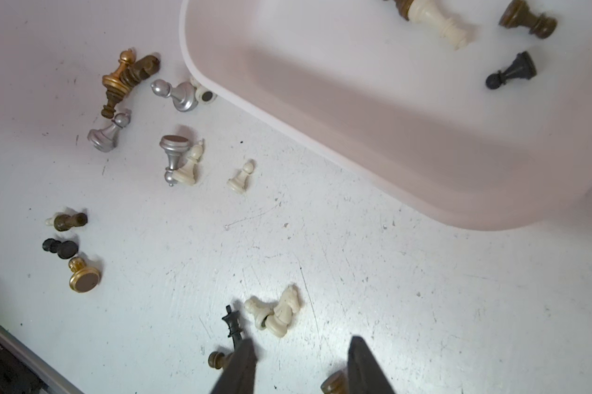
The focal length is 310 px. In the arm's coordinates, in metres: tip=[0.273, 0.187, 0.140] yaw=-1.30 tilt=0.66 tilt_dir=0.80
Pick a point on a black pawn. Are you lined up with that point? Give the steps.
Black pawn: at (522, 69)
Spot straight below the gripper: (376, 271)
Gap right in the image: about 0.090 m
Gap up in the image: about 0.117 m
Image right, in the arm's axes = (cos(yaw), sin(yaw)) = (cos(-1.30), sin(-1.30)) = (0.267, -0.964)
Image up, in the arm's axes = (-sin(yaw), cos(yaw)) = (0.964, 0.267)
Move = gap right * image right + gap up * image up = 0.090 * (0.267, -0.964) + 0.117 * (0.964, 0.267) = (0.137, -0.056) m
New position = tip + move = (0.273, 0.187) + (0.137, -0.056) = (0.410, 0.131) m
Length of the move = sqrt(0.137^2 + (-0.056)^2) = 0.148 m
Lined up (within 0.02 m)? 0.148 >= 0.02, so no
